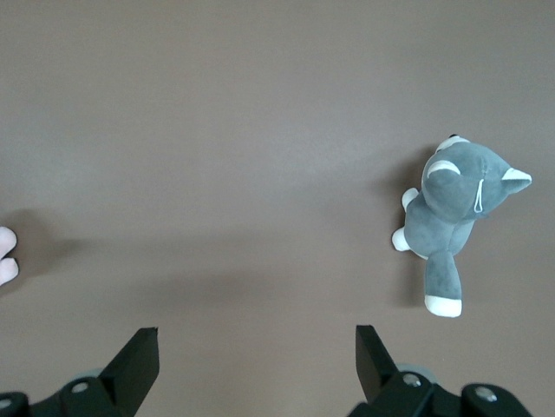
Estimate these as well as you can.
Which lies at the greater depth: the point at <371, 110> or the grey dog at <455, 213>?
point at <371, 110>
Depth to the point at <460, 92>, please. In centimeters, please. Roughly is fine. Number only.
59
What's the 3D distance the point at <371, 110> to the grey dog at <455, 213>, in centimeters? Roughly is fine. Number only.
23
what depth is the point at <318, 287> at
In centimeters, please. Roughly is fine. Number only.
61
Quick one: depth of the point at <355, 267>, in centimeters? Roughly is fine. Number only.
60
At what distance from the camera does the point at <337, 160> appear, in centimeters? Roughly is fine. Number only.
59
